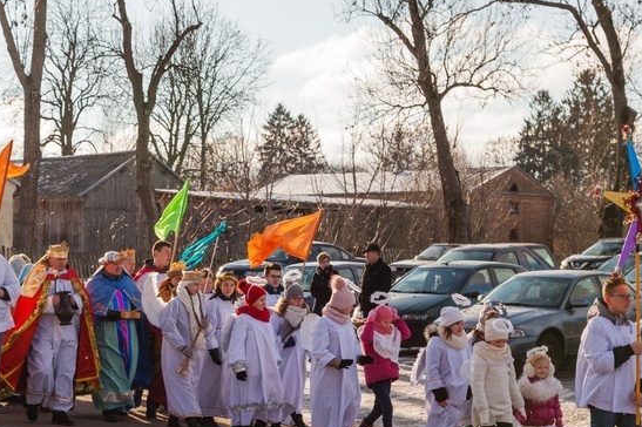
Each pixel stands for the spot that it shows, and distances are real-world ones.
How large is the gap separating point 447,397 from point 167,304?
3.44 metres

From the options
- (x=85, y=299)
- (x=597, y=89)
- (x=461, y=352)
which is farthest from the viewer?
(x=597, y=89)

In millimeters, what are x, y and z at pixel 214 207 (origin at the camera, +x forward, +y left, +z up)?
(32819, 3190, 192)

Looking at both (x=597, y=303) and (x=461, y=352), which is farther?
(x=461, y=352)

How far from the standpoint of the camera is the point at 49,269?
11603 millimetres

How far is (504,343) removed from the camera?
9.26m

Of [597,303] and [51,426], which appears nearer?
[597,303]

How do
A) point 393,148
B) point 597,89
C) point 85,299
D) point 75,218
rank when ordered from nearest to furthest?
point 85,299 → point 393,148 → point 75,218 → point 597,89

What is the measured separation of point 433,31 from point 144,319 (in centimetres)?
2038

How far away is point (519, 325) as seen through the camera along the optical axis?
15.1 metres

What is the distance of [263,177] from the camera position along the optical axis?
3582cm

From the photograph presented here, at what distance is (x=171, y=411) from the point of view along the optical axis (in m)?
11.2

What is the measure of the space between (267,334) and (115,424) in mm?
1967

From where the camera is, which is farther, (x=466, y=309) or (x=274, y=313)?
(x=466, y=309)

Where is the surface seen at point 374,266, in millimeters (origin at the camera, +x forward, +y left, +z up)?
(16291, -801, -793)

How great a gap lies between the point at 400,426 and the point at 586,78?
60442 mm

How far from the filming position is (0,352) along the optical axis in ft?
35.3

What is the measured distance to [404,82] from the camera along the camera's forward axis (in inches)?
1240

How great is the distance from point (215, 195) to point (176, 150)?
15.5 metres

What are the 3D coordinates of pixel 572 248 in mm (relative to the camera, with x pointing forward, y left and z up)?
(56876, -13014, -1794)

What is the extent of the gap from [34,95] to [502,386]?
56.5 feet

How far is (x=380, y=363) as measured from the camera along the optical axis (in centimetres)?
1025

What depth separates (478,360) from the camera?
9131 millimetres
